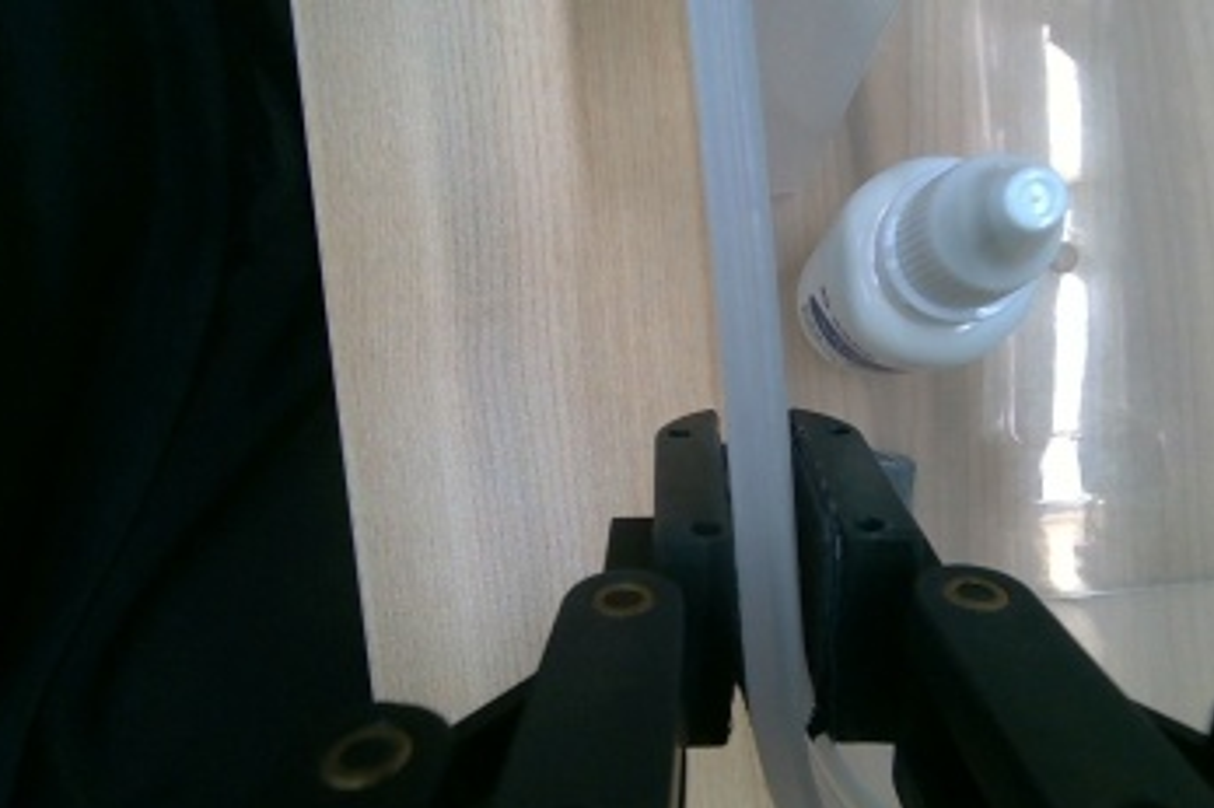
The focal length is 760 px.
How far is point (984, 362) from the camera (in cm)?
16.2
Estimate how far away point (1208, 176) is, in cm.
15.8
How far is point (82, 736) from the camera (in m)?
0.217
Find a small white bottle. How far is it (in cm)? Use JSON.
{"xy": [932, 253], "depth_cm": 8.9}
